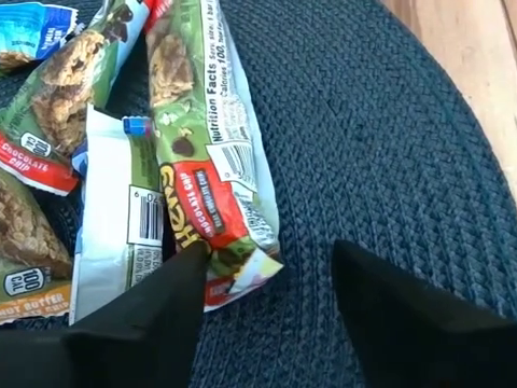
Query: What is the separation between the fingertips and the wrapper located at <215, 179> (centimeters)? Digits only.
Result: 2.9
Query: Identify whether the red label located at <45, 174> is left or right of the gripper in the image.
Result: left
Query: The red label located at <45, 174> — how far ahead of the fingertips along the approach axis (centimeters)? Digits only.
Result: 3.5
